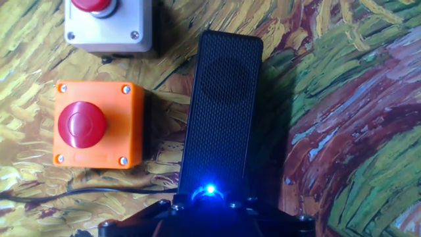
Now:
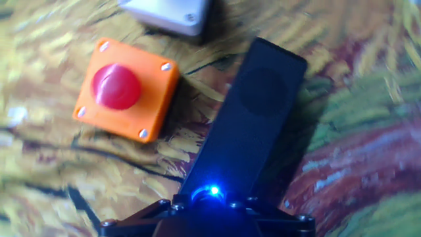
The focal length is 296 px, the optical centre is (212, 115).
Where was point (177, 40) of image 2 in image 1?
[135, 59]
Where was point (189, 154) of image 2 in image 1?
[179, 164]
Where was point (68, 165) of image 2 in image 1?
[69, 211]
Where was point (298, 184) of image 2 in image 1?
[292, 158]
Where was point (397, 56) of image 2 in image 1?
[350, 7]
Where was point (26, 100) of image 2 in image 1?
[14, 162]
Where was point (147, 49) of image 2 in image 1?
[110, 77]
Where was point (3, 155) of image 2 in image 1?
[9, 222]
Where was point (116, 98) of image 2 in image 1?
[84, 135]
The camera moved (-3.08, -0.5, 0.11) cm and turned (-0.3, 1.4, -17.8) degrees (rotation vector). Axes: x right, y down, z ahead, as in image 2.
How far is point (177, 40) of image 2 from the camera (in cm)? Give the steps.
Match in image 1: (135, 59)
Lens distortion: small
Corrected for the turn = (135, 59) rotated by (0.3, -1.4, 17.8) degrees = (149, 35)
Shift in x = 149 - 177 = -28 px
Pixels from centre = 149 - 212 = -63 px
Depth = (focal length × move right - pixels from centre × move ahead) / shift = (296 × (-3.08) - (-63) × 0.11) / (-28) = (-911.68 - (-6.93)) / (-28) = -904.75 / (-28) = 32.3 cm
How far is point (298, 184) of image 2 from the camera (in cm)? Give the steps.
Match in image 1: (292, 158)
Lens distortion: small
Corrected for the turn = (292, 158) rotated by (0.3, -1.4, 17.8) degrees = (268, 177)
Shift in x = 268 - 298 = -30 px
Pixels from centre = 268 - 212 = 56 px
Depth = (focal length × move right - pixels from centre × move ahead) / shift = (296 × (-3.08) - 56 × 0.11) / (-30) = (-911.68 - 6.16) / (-30) = -917.84 / (-30) = 30.6 cm
